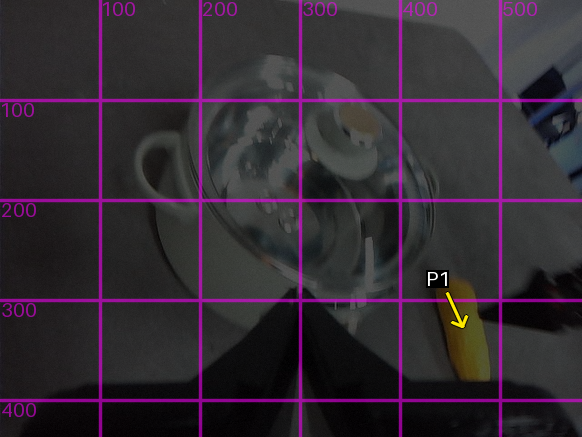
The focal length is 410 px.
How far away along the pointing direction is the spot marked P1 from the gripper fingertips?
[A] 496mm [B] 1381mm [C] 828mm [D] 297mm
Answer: [D]
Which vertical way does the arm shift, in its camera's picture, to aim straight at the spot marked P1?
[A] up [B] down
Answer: [B]
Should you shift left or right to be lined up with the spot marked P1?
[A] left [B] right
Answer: [B]
